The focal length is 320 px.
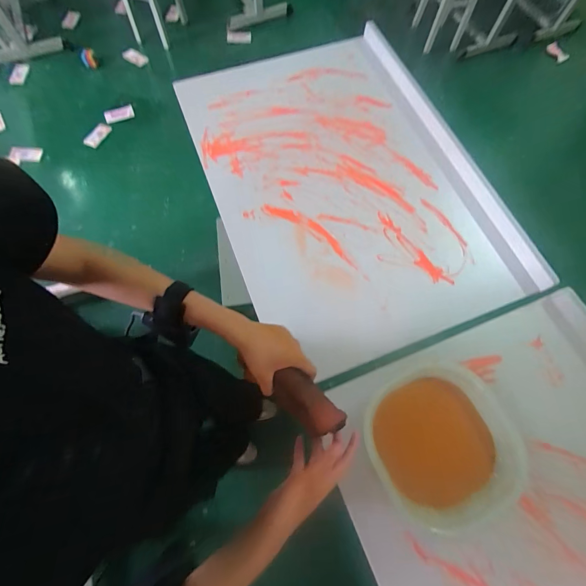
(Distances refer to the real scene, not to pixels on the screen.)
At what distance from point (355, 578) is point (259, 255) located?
1349 millimetres

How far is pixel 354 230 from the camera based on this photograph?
2.487ft

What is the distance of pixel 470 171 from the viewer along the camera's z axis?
0.808 metres

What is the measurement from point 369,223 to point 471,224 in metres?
0.239

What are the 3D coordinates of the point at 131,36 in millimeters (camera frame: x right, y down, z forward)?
(-1013, -1604, 1996)

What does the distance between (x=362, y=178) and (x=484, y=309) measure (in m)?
0.422

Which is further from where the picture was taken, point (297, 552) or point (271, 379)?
point (297, 552)

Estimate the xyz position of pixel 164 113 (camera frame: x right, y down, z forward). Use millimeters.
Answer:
(-735, -1026, 1824)

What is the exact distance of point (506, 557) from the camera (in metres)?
0.512

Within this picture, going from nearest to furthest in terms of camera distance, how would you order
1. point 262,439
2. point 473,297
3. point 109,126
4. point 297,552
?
point 473,297
point 262,439
point 297,552
point 109,126

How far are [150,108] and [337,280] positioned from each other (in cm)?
174.7

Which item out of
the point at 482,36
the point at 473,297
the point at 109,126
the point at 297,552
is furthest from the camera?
the point at 482,36

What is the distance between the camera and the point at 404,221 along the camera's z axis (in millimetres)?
768

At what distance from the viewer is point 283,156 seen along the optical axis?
818 mm

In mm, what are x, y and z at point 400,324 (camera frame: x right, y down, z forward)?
(226, 67, 671)

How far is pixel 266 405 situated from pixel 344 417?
2.876ft

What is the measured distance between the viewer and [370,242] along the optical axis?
2.447 feet

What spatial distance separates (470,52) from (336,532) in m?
2.836

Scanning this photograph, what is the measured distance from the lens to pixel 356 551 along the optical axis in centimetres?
132.4

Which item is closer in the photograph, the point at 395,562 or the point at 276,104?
the point at 395,562

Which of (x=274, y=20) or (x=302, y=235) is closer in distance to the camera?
(x=302, y=235)

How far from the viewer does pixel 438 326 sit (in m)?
0.669

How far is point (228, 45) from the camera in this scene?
2080 mm
